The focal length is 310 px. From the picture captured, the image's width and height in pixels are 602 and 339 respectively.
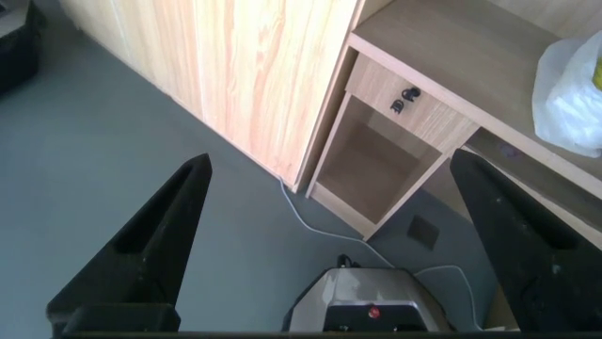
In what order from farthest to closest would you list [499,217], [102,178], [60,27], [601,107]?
[60,27], [102,178], [601,107], [499,217]

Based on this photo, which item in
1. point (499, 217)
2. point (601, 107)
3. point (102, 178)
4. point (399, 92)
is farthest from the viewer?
point (102, 178)

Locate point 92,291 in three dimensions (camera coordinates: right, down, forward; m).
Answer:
(-0.048, 0.027, 0.072)

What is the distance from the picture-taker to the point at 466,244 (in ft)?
3.61

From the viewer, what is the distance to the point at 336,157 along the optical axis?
104.1cm

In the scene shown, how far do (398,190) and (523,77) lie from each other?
477 mm

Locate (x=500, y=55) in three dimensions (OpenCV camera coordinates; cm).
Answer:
(43.5, -26.0, 65.7)

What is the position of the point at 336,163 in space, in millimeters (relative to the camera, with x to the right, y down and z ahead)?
(128, -42, 1063)

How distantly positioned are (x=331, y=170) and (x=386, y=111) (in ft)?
1.31

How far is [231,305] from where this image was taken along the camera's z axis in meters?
0.88

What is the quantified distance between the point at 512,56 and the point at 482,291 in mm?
750

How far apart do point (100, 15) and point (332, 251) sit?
1.14m

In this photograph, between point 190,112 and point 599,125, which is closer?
point 599,125

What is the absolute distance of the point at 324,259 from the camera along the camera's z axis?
100.1 cm

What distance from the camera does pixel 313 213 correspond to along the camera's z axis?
3.529ft

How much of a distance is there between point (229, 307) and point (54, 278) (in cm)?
48.0

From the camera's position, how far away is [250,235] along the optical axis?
1.00 m

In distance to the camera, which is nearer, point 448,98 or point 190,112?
point 448,98

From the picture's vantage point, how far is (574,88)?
0.47 meters

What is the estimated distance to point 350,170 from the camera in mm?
1059

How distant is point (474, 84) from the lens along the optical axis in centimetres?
58.0

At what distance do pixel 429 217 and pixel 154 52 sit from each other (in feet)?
3.66

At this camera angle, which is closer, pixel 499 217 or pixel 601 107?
pixel 499 217
